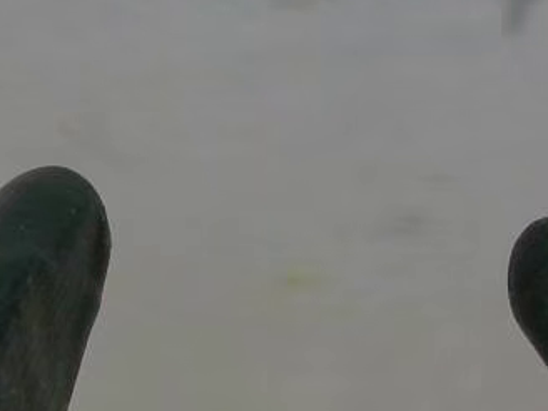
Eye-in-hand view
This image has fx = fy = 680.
### How far into the scene is the spot at (279, 71), counting from the camera (cm)? Answer in JSON.
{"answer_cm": 35.0}

### What's the distance from my viewpoint to the spot at (259, 4) (cm)? Answer in JSON.
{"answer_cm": 33.0}

### How far into the scene is the spot at (137, 64), counting from the camera (cm)? Answer in JSON.
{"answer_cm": 34.0}

